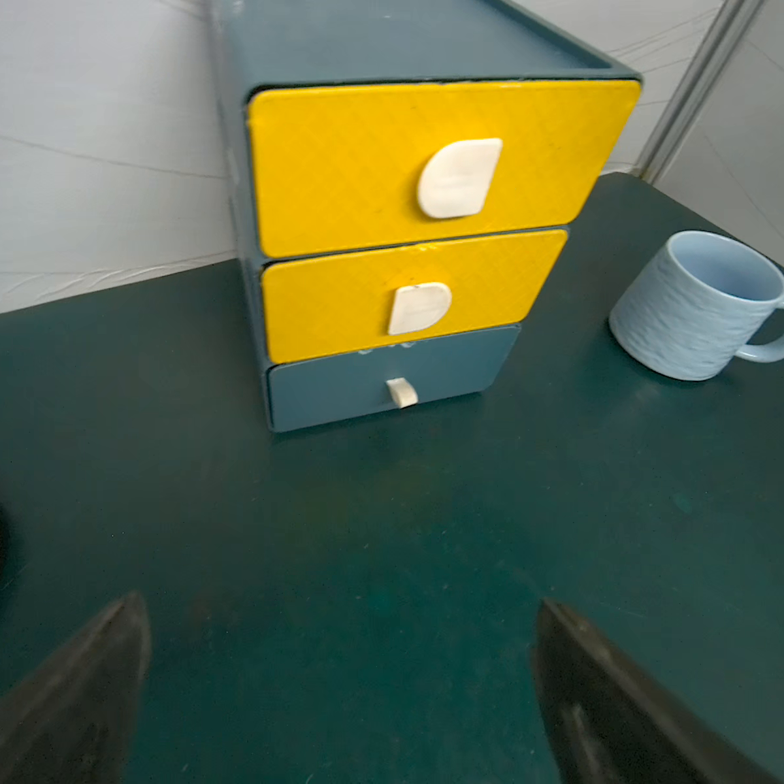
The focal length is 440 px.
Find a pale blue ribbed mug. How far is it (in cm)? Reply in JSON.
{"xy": [707, 292], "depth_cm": 34.1}
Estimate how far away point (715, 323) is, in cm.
34.8
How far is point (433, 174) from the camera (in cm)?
19.9
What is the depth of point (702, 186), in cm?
60.9
